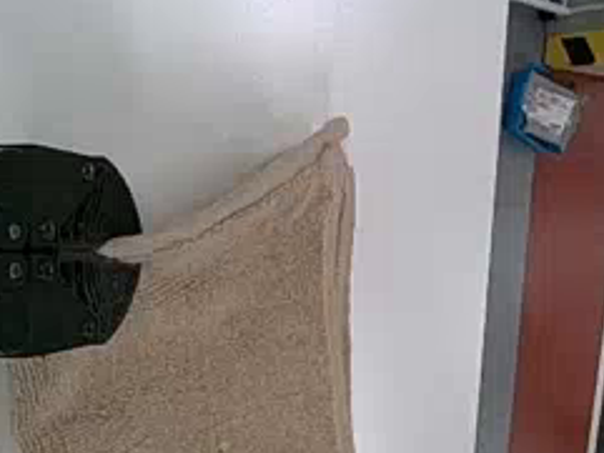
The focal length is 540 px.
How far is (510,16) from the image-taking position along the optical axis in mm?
1753

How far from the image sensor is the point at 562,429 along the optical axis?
8.219 feet

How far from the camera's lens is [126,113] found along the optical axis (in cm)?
22.5

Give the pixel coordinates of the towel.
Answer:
(219,391)

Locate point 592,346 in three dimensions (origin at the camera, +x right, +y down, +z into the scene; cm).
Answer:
(144.0, 59.5, 259.4)

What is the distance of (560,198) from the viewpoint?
2160 mm

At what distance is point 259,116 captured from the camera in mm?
264

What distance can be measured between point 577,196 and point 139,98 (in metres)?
2.376

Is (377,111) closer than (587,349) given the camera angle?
Yes

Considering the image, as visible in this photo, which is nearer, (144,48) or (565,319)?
(144,48)

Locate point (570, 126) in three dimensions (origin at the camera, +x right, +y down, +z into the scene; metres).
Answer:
(0.906, -0.339, 1.806)

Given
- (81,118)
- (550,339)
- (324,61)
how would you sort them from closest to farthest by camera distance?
(81,118)
(324,61)
(550,339)

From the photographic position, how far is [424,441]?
390mm

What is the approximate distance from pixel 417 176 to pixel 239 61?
14.0 centimetres

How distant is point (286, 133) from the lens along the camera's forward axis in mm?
275

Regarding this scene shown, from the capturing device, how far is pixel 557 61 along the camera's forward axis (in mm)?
1909

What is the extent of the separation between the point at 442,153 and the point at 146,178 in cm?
19.7

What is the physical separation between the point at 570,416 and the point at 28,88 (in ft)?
9.507
